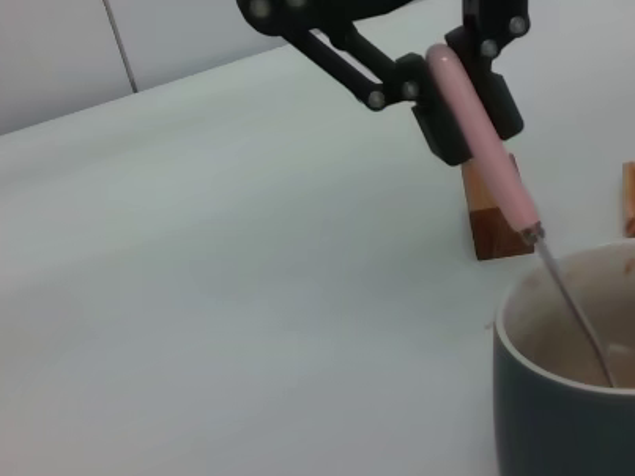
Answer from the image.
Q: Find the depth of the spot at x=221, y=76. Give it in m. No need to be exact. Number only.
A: 0.85
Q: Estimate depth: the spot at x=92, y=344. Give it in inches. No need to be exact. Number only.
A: 20
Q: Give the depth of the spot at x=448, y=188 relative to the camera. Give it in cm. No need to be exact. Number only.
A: 57
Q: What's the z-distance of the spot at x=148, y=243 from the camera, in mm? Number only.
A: 589
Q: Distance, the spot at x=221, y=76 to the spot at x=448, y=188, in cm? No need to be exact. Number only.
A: 35
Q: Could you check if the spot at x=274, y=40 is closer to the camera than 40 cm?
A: Nope.
